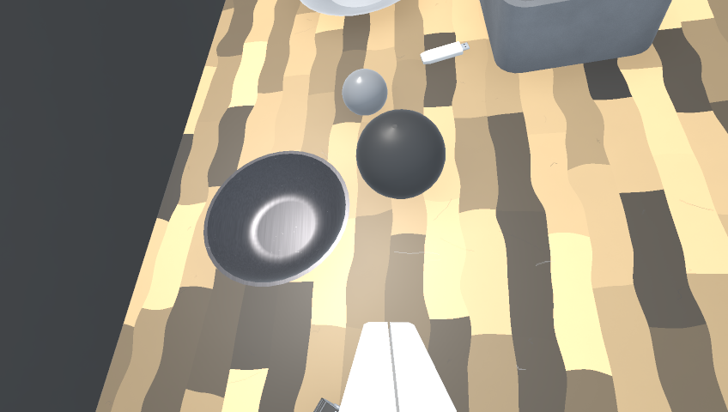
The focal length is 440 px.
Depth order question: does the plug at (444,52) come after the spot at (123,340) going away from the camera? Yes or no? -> Yes.
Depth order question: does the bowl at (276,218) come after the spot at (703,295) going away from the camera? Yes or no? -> Yes.
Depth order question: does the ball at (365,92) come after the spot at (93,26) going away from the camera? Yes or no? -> No.
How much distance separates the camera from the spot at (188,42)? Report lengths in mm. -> 1021 mm.
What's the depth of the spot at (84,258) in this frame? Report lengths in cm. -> 70.7 cm.
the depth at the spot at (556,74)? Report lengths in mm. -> 381 mm.
